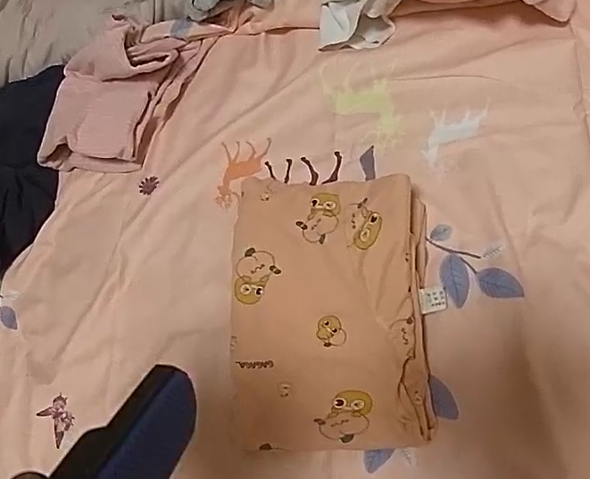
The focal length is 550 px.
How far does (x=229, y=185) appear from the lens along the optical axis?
0.570 meters

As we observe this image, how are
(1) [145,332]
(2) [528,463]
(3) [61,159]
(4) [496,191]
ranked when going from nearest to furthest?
(2) [528,463], (4) [496,191], (1) [145,332], (3) [61,159]

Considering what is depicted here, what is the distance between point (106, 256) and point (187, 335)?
0.152 m

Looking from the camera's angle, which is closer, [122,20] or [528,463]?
[528,463]

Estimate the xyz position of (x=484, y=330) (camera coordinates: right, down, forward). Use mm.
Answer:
(148, 74, 414)

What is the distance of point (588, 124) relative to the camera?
431mm

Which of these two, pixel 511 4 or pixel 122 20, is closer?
pixel 511 4

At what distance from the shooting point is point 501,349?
0.403 metres

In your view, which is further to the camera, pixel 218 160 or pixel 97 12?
pixel 97 12

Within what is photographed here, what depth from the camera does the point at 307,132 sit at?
55.4cm

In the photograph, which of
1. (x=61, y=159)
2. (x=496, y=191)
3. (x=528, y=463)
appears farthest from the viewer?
(x=61, y=159)

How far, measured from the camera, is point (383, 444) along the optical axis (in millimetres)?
415

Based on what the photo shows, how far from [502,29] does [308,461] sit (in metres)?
0.452

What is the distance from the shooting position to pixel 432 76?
51.6cm

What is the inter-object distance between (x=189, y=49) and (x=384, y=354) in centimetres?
45.3

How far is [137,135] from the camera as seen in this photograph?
2.010 feet

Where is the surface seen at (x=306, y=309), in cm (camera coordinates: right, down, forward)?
(0.9, 5.8, 46.0)

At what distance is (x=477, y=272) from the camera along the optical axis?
0.434m

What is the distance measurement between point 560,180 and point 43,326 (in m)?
0.587

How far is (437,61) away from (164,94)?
323 mm

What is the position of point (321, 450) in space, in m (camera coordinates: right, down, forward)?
(0.016, 0.174, 0.434)

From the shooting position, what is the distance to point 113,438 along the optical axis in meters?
0.090

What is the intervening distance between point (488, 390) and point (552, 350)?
6.0 centimetres
